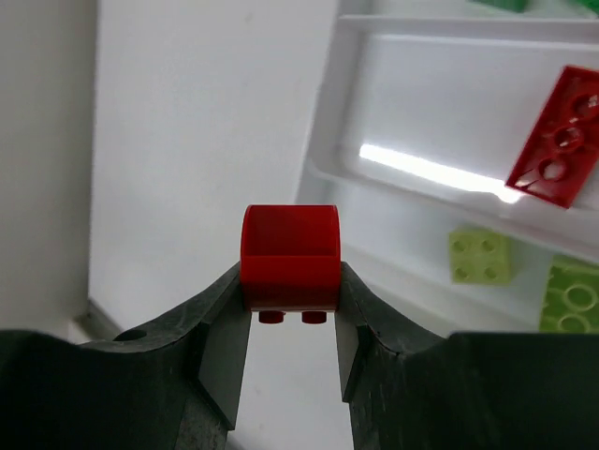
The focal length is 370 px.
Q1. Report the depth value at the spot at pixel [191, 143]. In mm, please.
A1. Close to 401 mm.

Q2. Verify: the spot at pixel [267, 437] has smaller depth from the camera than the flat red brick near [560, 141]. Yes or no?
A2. No

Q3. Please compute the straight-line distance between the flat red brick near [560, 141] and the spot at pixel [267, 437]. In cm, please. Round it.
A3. I'd say 36 cm.

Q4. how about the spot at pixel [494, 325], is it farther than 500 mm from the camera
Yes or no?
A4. No

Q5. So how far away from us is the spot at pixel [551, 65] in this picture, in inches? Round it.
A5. Close to 8 in.

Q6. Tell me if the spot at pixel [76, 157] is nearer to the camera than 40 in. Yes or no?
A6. Yes

